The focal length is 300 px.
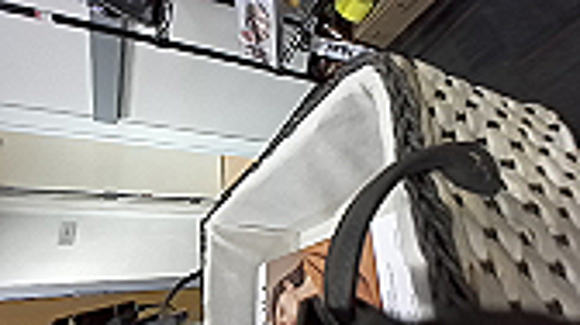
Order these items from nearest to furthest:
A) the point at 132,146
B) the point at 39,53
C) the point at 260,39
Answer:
1. the point at 260,39
2. the point at 39,53
3. the point at 132,146

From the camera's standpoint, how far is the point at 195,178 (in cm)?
289.4

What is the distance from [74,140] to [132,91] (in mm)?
1055

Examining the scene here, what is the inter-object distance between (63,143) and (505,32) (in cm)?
267.8

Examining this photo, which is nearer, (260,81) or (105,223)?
(260,81)

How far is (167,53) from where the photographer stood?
138.3 centimetres

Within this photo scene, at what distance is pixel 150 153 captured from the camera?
2.505 metres

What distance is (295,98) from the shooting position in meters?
1.772

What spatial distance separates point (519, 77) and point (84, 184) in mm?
3002

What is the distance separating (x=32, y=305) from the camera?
1125mm

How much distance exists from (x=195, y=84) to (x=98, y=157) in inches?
53.25

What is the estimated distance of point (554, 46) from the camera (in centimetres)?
82.3

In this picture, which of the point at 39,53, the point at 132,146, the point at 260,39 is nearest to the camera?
the point at 260,39

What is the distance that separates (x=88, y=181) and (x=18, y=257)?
742 millimetres

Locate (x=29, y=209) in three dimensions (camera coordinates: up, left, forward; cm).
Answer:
(-36.2, 208.0, 246.6)

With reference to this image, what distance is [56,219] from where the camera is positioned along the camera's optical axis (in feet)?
8.268

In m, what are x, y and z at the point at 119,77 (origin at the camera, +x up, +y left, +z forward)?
(0.420, 0.782, 1.443)

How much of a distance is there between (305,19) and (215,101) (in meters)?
0.732

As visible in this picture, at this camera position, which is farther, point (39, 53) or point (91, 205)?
point (91, 205)

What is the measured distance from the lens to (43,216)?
249.1 centimetres

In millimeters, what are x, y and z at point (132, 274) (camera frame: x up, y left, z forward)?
(-957, 1300, 2623)

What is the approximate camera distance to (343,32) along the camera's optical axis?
1097 mm
